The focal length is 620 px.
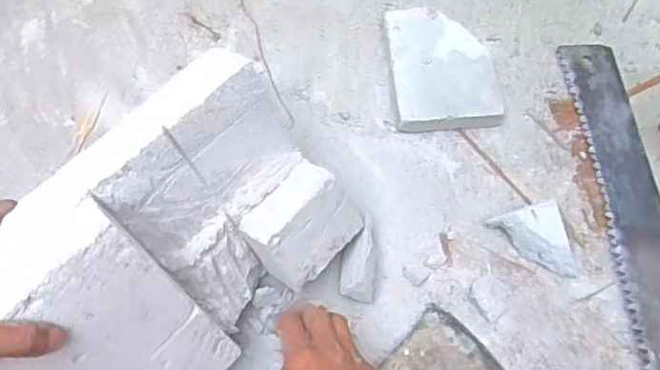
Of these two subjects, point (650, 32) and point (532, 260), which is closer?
point (532, 260)

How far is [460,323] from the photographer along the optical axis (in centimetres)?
60.8

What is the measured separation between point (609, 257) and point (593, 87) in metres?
0.207

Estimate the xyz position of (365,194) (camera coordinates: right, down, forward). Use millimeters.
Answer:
(38, 10, 665)

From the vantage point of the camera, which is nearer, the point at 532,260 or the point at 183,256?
the point at 183,256

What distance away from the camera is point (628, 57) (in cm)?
74.9

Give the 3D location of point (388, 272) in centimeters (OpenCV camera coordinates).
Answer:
(6.0, 9.0, 62.9)

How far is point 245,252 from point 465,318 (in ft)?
0.752

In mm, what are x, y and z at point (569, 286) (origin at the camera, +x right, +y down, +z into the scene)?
(245, 104, 623)

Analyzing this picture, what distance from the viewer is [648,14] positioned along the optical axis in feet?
2.543

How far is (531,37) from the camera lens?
75.6 cm

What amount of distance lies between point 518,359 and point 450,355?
0.071 m

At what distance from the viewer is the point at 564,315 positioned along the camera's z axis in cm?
61.8

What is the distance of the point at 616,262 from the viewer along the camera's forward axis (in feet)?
2.073

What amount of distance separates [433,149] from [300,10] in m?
0.245

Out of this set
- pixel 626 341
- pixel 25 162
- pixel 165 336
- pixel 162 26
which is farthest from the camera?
pixel 162 26

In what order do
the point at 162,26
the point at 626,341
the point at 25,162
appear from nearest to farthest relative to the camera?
1. the point at 626,341
2. the point at 25,162
3. the point at 162,26

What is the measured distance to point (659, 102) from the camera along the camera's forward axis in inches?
27.95

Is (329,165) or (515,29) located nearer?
(329,165)

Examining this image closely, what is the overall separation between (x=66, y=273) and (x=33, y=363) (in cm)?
6.8

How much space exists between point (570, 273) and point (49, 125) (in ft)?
1.915

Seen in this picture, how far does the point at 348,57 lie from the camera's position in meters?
0.742

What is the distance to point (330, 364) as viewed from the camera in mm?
477
